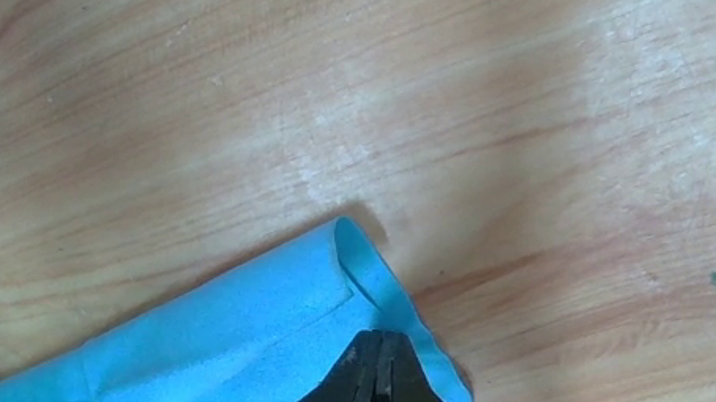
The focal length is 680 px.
**Question:** Is the light-blue cloth at pixel [172, 385] positioned to the left or right of the gripper in this frame?
**Answer:** left

